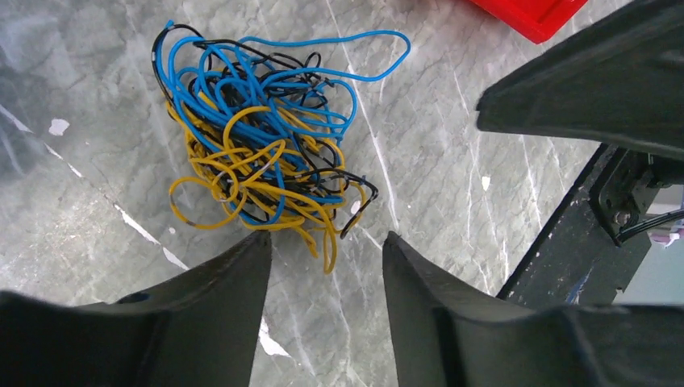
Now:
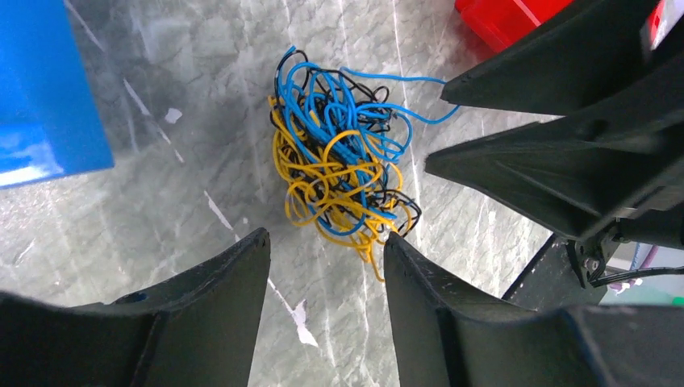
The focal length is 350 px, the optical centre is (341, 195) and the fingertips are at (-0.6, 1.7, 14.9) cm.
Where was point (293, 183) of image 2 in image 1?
[208, 181]
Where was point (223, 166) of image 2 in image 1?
[133, 174]
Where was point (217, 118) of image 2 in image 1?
[114, 122]
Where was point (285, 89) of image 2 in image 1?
[167, 74]
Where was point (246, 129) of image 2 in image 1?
[153, 129]
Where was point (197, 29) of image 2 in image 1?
[67, 24]
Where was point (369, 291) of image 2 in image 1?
[343, 287]
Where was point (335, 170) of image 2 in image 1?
[246, 156]
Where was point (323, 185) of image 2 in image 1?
[230, 176]
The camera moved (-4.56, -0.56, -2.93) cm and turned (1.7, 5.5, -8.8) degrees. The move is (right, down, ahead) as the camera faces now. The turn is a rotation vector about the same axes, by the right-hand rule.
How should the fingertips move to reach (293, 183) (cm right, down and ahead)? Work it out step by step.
In image 1: (208, 181)
Lens distortion: small
Without the rotation = (208, 181) rotated by (-1.7, -5.5, 8.8) degrees = (171, 167)
Shift in x = 171 − 293 = -122 px
Pixels from centre = 171 − 341 = -170 px
Depth = (focal length × move right − pixels from centre × move ahead) ÷ shift = (350 × (-4.56) − (-170) × (-2.93)) ÷ (-122) = (-1596 − 498.1) ÷ (-122) = -2094.1 ÷ (-122) = 17.2 cm
Right of the camera = (x − centre x) × depth ÷ focal length = (293 − 341) × 17.2 ÷ 350 = -2.4 cm
Down from the camera = (y − centre y) × depth ÷ focal length = (183 − 195) × 17.2 ÷ 350 = -0.6 cm
From the fingertips = (right, down, depth) − fingertips = (-2.4, -0.6, 17.2) − (-0.6, 1.7, 14.9) = (-1.8, -2.3, 2.3) cm
Is that point where the fingertips would close? no
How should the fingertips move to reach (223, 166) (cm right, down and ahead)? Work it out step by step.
In image 1: (133, 174)
Lens distortion: small
Without the rotation = (133, 174) rotated by (-1.7, -5.5, 8.8) degrees = (91, 147)
Shift in x = 91 − 223 = -132 px
Pixels from centre = 91 − 341 = -250 px
Depth = (focal length × move right − pixels from centre × move ahead) ÷ shift = (350 × (-4.56) − (-250) × (-2.93)) ÷ (-132) = (-1596 − 732.5) ÷ (-132) = -2328.5 ÷ (-132) = 17.6 cm
Right of the camera = (x − centre x) × depth ÷ focal length = (223 − 341) × 17.6 ÷ 350 = -5.9 cm
Down from the camera = (y − centre y) × depth ÷ focal length = (166 − 195) × 17.6 ÷ 350 = -1.5 cm
From the fingertips = (right, down, depth) − fingertips = (-5.9, -1.5, 17.6) − (-0.6, 1.7, 14.9) = (-5.3, -3.2, 2.7) cm
Is that point where the fingertips would close? no
